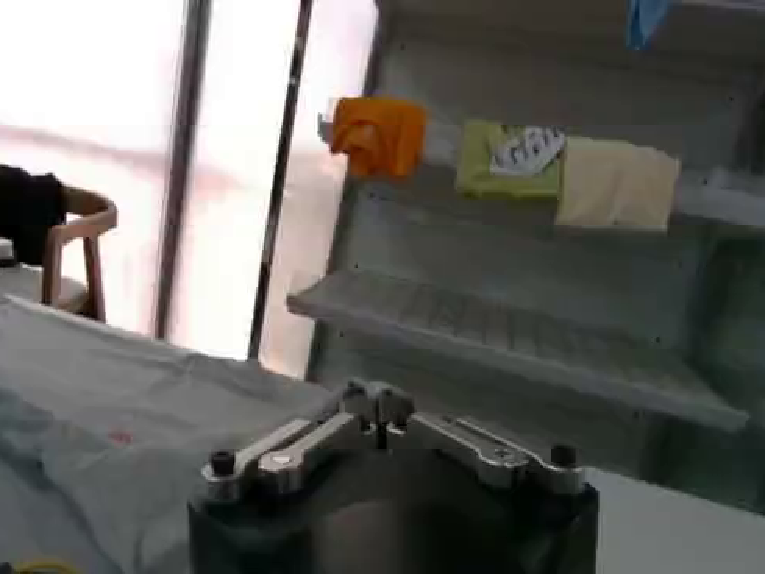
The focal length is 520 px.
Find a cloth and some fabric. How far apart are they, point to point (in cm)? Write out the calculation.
Cloth: at (380, 124), depth ≈ 98.5 cm
Fabric: at (484, 134), depth ≈ 96.2 cm
Gap across the image ≈ 19.6 cm
Depth gap = 98.5 - 96.2 = 2.3 cm
Total distance = √(gap across the image² + depth gap²) = √(19.6² + 2.3²) = 19.7 cm
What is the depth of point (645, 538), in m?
0.394
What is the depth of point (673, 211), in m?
0.905
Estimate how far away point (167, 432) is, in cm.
41.1
